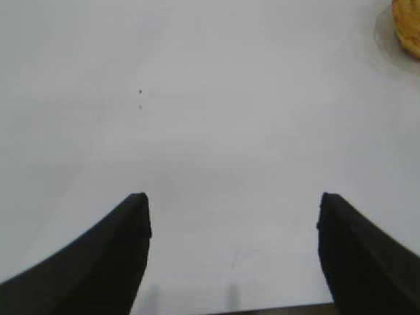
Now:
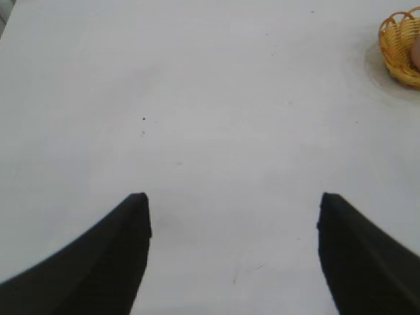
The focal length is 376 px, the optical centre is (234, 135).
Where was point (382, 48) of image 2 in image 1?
[395, 17]
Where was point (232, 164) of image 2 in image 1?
[232, 142]
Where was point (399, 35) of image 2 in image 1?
[413, 0]
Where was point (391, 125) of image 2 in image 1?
[399, 102]
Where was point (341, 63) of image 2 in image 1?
[349, 31]
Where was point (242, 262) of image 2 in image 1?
[240, 245]
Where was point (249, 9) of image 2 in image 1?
out of view
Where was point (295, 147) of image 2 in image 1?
[297, 125]
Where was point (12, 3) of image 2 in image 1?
out of view
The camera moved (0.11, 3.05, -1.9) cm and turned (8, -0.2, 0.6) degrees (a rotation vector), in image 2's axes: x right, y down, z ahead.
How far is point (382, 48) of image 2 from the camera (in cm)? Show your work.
Match in image 1: (395, 17)
Lens distortion: small
Corrected for the turn = (395, 17) rotated by (-8, 0.2, -0.6) degrees = (390, 71)
Shift in y = 71 - 48 = 23 px
Pixels from centre = 71 - 135 = -64 px
Depth = (focal length * move down - pixels from centre * move ahead) / shift = (376 * 3.05 - (-64) * (-1.9)) / 23 = (1146.8 - 121.6) / 23 = 1025.2 / 23 = 44.6 cm
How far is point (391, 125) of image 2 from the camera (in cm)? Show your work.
Match in image 1: (399, 102)
Lens distortion: small
Corrected for the turn = (399, 102) rotated by (-8, 0.2, -0.6) degrees = (400, 153)
Shift in y = 153 - 125 = 28 px
Pixels from centre = 153 - 135 = 18 px
Depth = (focal length * move down - pixels from centre * move ahead) / shift = (376 * 3.05 - 18 * (-1.9)) / 28 = (1146.8 - (-34.2)) / 28 = 1181 / 28 = 42.2 cm
